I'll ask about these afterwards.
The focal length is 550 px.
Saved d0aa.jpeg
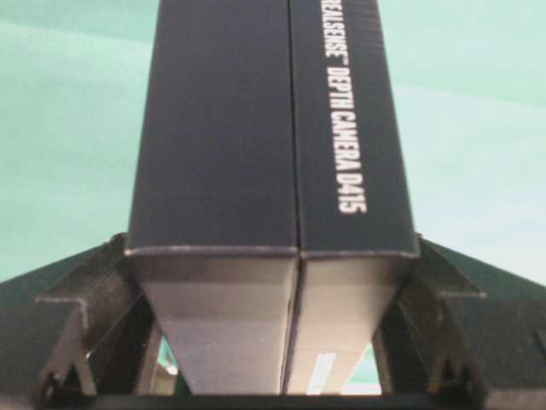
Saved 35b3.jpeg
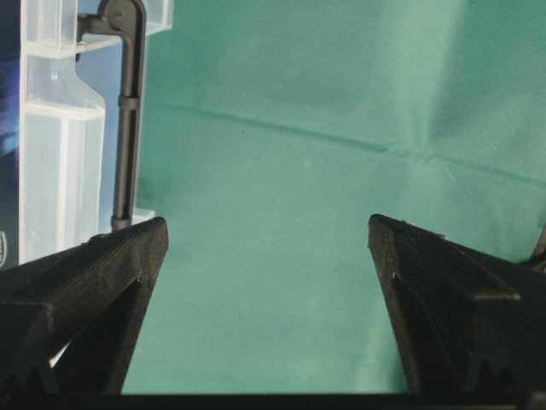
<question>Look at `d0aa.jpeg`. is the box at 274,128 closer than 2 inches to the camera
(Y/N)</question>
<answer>N</answer>
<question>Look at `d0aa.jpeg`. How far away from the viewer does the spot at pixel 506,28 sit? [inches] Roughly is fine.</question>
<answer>12</answer>
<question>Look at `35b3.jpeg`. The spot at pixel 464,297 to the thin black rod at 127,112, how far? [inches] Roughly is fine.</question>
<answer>8</answer>
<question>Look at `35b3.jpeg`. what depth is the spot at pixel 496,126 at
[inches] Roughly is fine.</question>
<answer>13</answer>
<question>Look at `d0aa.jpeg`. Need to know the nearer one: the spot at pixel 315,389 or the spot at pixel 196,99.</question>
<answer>spot at pixel 196,99</answer>
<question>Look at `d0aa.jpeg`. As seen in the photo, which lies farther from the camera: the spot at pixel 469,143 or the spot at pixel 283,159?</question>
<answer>spot at pixel 469,143</answer>
